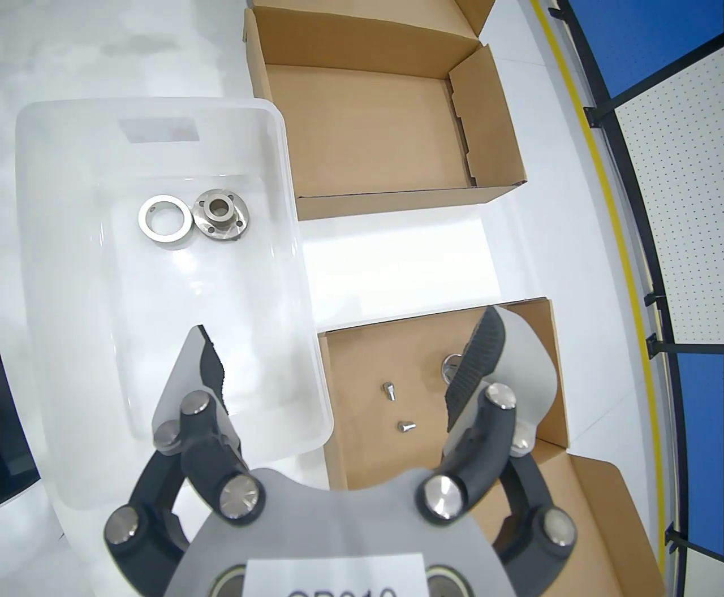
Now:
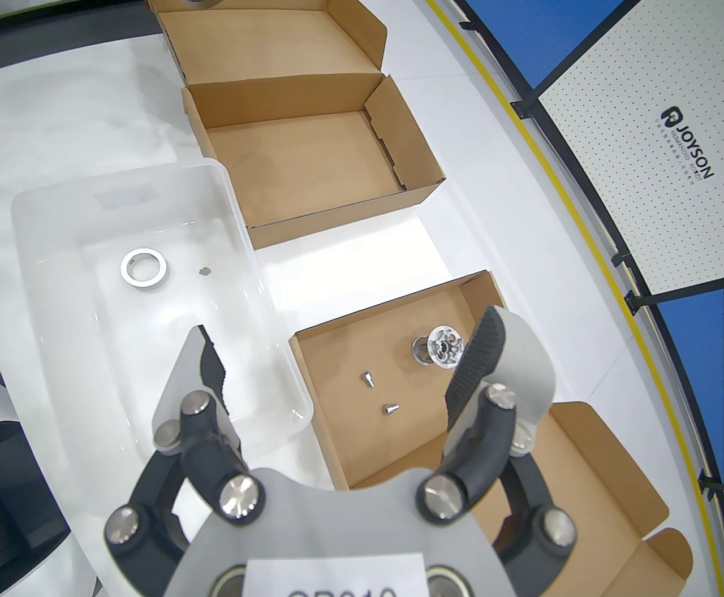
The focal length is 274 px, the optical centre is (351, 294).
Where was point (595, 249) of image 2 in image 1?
[631, 283]
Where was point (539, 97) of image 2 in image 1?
[616, 109]
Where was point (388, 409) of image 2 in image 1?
[404, 427]
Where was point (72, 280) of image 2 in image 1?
[81, 219]
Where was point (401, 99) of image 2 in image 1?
[496, 76]
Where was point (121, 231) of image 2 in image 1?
[146, 170]
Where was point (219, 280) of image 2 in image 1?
[248, 249]
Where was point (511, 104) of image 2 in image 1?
[584, 109]
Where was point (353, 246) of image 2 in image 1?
[404, 239]
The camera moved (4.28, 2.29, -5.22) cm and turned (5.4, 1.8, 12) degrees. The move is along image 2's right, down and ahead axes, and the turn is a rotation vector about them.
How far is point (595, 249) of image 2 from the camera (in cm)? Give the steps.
In image 1: (631, 283)
Lens distortion: too large to triangulate
Estimated depth ≈ 165.5 cm
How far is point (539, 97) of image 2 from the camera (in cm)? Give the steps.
In image 1: (616, 109)
Lens distortion: too large to triangulate
Estimated depth ≈ 158.0 cm
